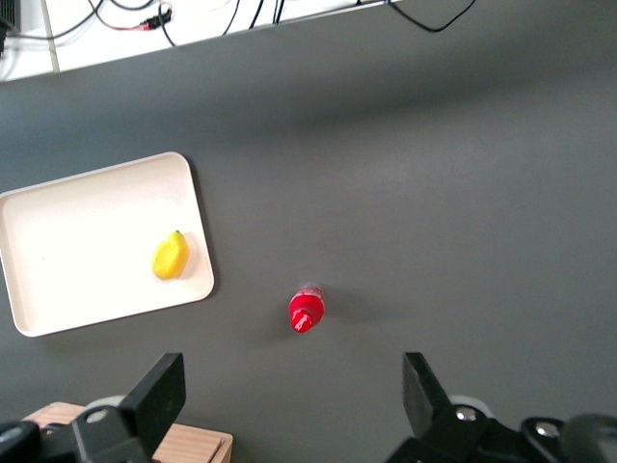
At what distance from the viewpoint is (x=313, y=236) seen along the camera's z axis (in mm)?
656

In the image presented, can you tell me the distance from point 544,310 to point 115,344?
764 millimetres

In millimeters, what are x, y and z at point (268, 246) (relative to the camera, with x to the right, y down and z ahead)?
(-79, 26, 659)

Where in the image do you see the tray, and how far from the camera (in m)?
(58, 288), 0.675 m

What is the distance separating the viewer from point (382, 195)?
65.2cm

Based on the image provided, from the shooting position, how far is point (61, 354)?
0.68 m

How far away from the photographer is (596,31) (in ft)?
2.10

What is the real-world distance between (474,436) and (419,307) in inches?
23.08

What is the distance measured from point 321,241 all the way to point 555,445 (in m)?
0.57

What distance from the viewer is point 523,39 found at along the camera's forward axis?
2.117 ft

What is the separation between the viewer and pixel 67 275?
2.214 feet

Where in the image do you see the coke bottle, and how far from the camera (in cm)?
(306,309), 49.4 cm

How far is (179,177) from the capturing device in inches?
26.23

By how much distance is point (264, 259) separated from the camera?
65.9 cm

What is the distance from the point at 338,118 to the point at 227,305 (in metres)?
0.39

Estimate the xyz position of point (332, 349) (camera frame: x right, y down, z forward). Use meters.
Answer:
(0.033, 0.207, 0.653)
